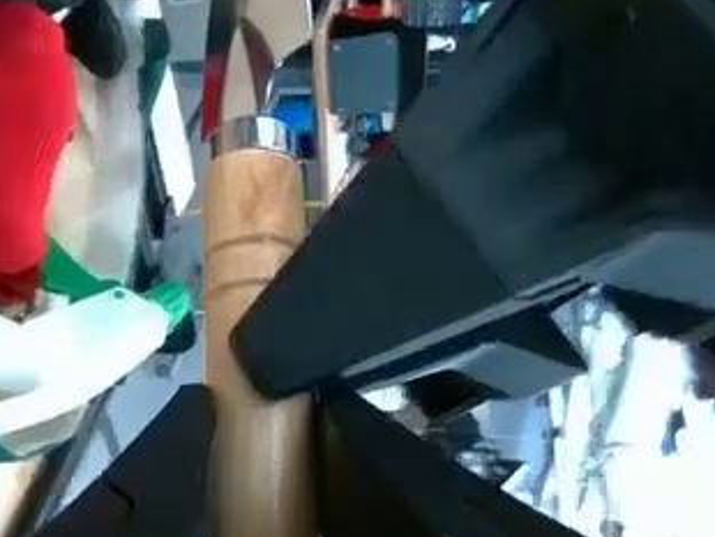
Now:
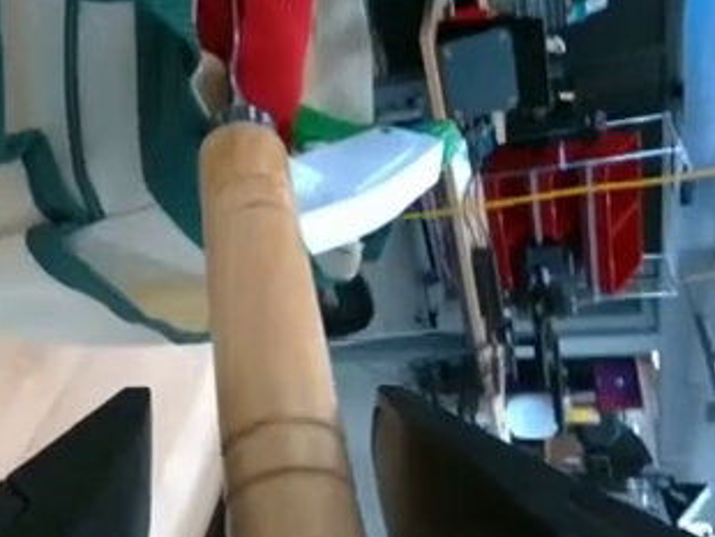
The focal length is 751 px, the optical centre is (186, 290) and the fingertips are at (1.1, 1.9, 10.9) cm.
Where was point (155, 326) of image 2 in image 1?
out of view
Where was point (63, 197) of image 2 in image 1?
out of view
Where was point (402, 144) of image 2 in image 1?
[136, 305]
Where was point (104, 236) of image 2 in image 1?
out of view
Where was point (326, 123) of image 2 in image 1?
[74, 274]
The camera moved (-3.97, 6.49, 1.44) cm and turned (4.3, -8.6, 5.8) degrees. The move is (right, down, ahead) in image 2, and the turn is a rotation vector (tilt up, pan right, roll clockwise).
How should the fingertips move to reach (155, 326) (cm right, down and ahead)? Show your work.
In image 1: out of view, so can't triangulate
Depth by eye ≈ 20.2 cm
Right of the camera = (x - centre x) · depth / focal length = (155 - 186) · 20.2 / 751 = -0.8 cm
Down from the camera = (y - centre y) · depth / focal length = (326 - 290) · 20.2 / 751 = 1.0 cm
Offset = (right, down, depth) - fingertips = (-0.8, 1.0, 20.2) - (1.1, 1.9, 10.9) = (-1.9, -0.9, 9.3) cm
If I closed now, would that point be between the fingertips? no
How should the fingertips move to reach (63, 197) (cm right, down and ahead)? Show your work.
In image 1: out of view, so can't triangulate
Depth by eye ≈ 16.5 cm
Right of the camera = (x - centre x) · depth / focal length = (63 - 186) · 16.5 / 751 = -2.7 cm
Down from the camera = (y - centre y) · depth / focal length = (197 - 290) · 16.5 / 751 = -2.0 cm
Offset = (right, down, depth) - fingertips = (-2.7, -2.0, 16.5) - (1.1, 1.9, 10.9) = (-3.8, -3.9, 5.6) cm
If I closed now, would that point be between the fingertips? no
